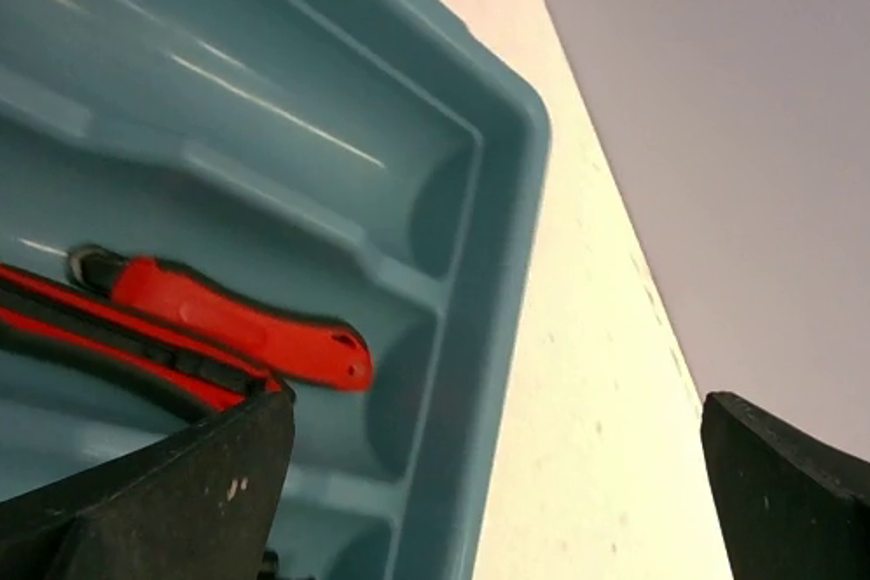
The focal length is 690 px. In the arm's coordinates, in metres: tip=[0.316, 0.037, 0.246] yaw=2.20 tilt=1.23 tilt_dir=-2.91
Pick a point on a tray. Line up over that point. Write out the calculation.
Tray: pixel (498, 166)
Where the gripper would land: (133, 425)
Gap right in the picture: about 0.180 m
Gap up in the picture: about 0.161 m
Picture right, in the arm's axes = (cos(yaw), sin(yaw)) = (cos(2.20), sin(2.20)) = (-0.589, 0.808)
Picture up, in the arm's axes = (-sin(yaw), cos(yaw)) = (-0.808, -0.589)
Move = gap right * picture right + gap up * picture up = 0.180 * (-0.589, 0.808) + 0.161 * (-0.808, -0.589) = (-0.236, 0.051) m
New position = tip + move = (0.316, 0.037) + (-0.236, 0.051) = (0.080, 0.088) m
Distance to move = sqrt((-0.236)^2 + 0.051^2) = 0.241 m
Already lined up (within 0.02 m)? 0.241 >= 0.02, so no
